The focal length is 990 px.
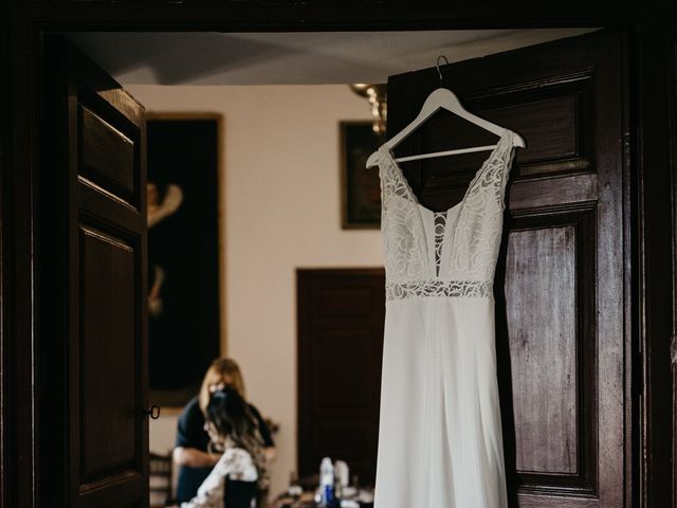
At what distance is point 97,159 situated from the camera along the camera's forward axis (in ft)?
9.52

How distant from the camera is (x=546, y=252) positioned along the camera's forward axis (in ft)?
8.79

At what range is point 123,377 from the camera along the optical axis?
3031 millimetres

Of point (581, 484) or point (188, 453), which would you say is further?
point (188, 453)

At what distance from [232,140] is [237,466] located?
11.9 feet

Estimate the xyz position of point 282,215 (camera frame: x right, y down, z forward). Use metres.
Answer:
(-0.47, -0.33, 8.38)

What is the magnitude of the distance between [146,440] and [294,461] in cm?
517

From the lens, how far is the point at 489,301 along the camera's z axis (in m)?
2.69

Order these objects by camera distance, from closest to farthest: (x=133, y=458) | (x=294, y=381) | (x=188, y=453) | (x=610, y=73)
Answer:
(x=610, y=73) → (x=133, y=458) → (x=188, y=453) → (x=294, y=381)

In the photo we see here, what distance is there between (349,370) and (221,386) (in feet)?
8.50

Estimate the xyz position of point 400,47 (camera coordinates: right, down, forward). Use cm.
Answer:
(18, -60, 288)

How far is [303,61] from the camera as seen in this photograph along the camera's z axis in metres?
3.01

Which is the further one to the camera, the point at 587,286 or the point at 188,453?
the point at 188,453

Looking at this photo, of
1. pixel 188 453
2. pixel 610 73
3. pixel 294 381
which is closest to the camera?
pixel 610 73

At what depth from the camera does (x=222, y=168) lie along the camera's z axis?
8398mm

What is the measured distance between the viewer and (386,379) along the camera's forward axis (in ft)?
9.44

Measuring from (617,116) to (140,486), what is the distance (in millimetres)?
1821

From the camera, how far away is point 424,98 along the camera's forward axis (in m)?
2.99

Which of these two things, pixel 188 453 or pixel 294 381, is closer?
pixel 188 453

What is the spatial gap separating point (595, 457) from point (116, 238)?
1.56m

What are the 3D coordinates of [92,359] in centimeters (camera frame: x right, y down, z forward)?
(-69, 30, 277)

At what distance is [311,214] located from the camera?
27.5ft

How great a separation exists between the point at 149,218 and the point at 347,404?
229 centimetres
